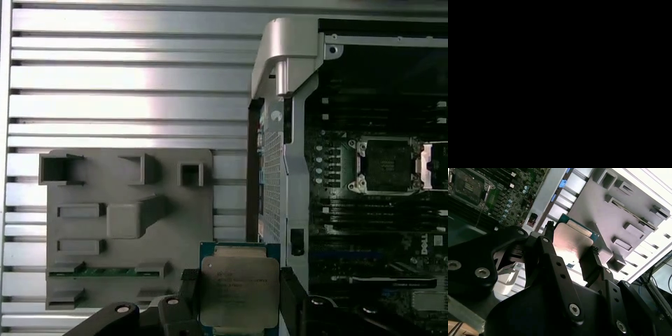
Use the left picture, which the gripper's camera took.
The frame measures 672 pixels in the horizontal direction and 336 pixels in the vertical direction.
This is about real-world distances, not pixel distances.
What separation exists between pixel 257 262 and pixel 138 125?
0.285 metres

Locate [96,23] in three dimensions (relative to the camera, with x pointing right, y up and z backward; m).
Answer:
(-0.174, 0.204, -0.381)

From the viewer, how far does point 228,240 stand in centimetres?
37.2

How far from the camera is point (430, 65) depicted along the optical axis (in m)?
0.250

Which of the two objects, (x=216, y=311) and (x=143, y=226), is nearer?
(x=216, y=311)

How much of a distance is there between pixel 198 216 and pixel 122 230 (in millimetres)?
150

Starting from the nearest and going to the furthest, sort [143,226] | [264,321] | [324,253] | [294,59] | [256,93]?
1. [264,321]
2. [294,59]
3. [143,226]
4. [256,93]
5. [324,253]

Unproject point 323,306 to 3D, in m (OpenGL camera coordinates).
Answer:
(0.041, -0.055, -0.111)

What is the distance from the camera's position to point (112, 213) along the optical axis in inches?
8.90

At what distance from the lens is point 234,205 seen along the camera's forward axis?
1.227ft

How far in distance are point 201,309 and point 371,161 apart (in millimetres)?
300

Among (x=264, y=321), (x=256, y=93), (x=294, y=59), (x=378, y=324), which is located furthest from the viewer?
(x=256, y=93)

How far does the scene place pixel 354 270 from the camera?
0.297 metres

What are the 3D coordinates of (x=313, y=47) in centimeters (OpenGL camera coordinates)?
(6.8, 9.3, -20.7)

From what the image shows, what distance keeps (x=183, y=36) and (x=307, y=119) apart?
203 millimetres

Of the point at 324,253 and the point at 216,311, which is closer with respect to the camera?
the point at 216,311

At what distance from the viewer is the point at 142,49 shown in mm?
380

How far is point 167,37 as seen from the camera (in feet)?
1.250

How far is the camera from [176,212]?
366 millimetres

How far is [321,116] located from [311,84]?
0.137 m

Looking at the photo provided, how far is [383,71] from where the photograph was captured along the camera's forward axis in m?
0.272

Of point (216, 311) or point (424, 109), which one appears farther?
point (424, 109)

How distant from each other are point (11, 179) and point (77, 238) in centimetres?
12.6
